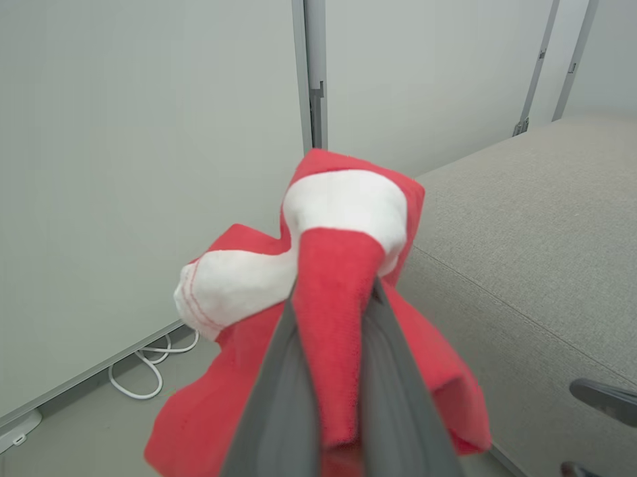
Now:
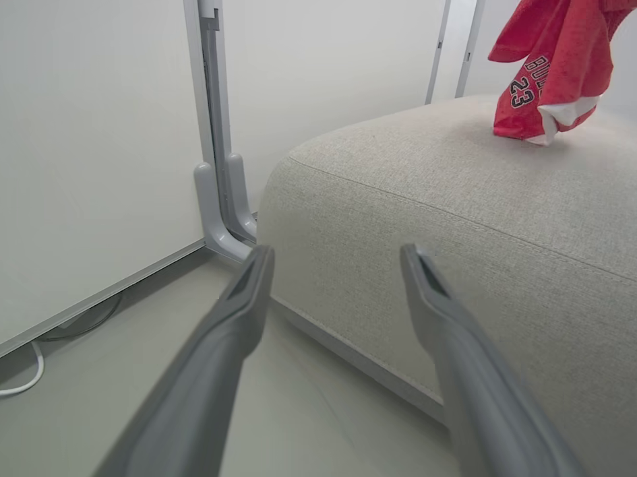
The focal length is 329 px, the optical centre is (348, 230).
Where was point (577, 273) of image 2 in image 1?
[563, 352]
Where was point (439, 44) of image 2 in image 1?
[541, 54]
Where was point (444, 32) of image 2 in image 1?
[548, 40]
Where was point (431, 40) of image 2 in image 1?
[533, 49]
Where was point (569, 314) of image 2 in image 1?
[553, 381]
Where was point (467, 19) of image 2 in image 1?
[573, 30]
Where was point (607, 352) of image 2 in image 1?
[577, 414]
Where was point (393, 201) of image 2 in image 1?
[437, 267]
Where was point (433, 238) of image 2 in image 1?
[463, 302]
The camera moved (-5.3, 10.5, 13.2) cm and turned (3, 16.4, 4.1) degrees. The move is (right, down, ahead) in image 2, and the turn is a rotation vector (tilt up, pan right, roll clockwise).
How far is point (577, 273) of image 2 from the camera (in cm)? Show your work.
Match in image 1: (563, 352)
Lens distortion: small
Without the rotation = (563, 352) rotated by (-3, -16.4, -4.1) degrees = (457, 344)
Disparity in x = 457 − 577 = -120 px
Pixels from centre = 457 − 348 = 109 px
Depth = (focal length × move right − pixels from centre × move ahead) / disparity = (329 × (-5.3) − 109 × 13.2) / (-120) = (-1743.7 − 1438.8) / (-120) = -3182.5 / (-120) = 26.5 cm
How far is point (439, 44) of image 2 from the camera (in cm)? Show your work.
Match in image 1: (541, 54)
Lens distortion: small
Without the rotation = (541, 54) rotated by (-3, -16.4, -4.1) degrees = (417, 84)
Disparity in y = 84 − 44 = 40 px
Pixels from centre = 84 − 230 = -146 px
Depth = (focal length × move down − pixels from centre × move ahead) / disparity = (329 × 10.5 − (-146) × 13.2) / 40 = (3454.5 − (-1927.2)) / 40 = 5381.7 / 40 = 134.5 cm
